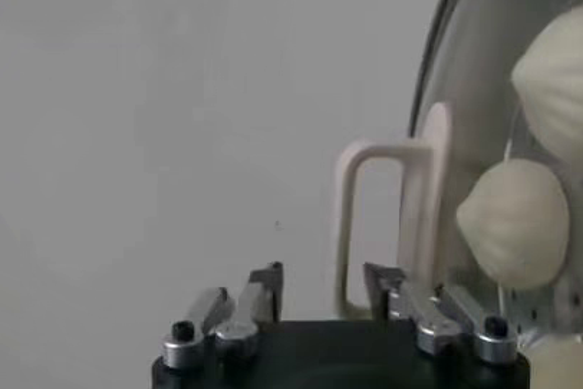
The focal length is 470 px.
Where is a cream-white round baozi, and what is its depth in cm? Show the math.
Position in the image: (511, 214)
Edge pixels: (490, 168), (547, 281)
Size in pixels = sqrt((547 - 490)**2 + (281 - 168)**2) = 127 px
True size ~ 7.0 cm
Distance = focal length * true size / size in pixels = 470 * 7.0 / 127 = 25.9 cm
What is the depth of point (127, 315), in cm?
54.6
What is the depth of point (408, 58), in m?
0.53
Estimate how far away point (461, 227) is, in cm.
29.3
